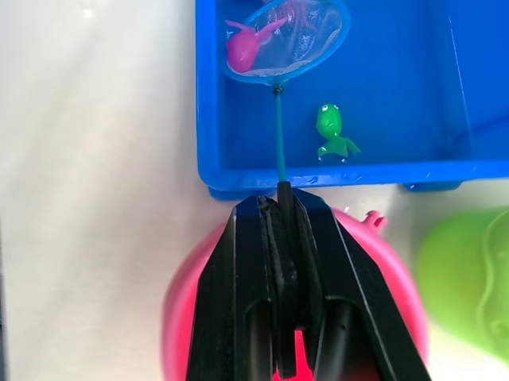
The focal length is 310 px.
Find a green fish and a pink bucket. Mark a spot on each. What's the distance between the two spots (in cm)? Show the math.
Green fish: pixel (329, 125), depth ≈ 21.1 cm
Pink bucket: pixel (416, 325), depth ≈ 14.8 cm
Difference across the image ≈ 11.2 cm
Depth difference = 21.1 - 14.8 = 6.3 cm
Straight-line distance = √(difference across the image² + depth difference²) = √(11.2² + 6.3²) = 12.9 cm
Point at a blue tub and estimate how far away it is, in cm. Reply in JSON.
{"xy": [430, 143], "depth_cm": 23.0}
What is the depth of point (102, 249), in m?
0.220
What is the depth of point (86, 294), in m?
0.214
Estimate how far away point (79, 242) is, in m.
0.220
